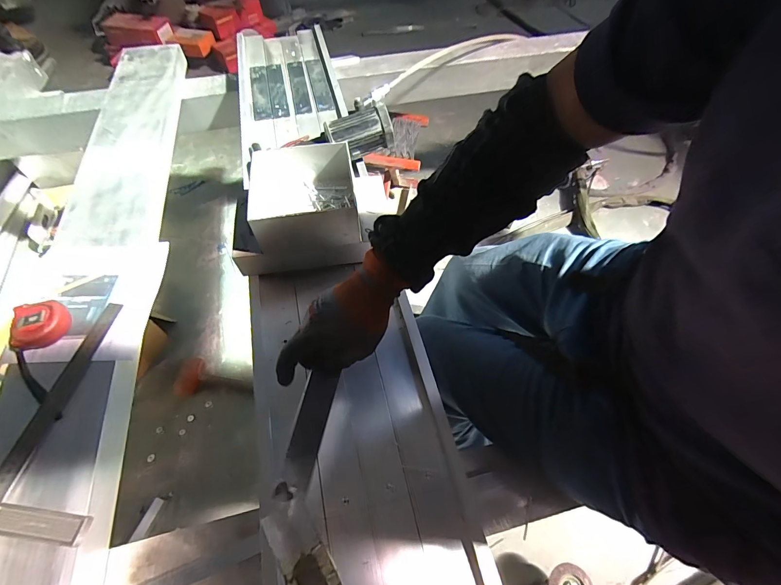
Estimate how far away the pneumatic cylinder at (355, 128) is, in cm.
68.9
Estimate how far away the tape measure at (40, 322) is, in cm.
51.8
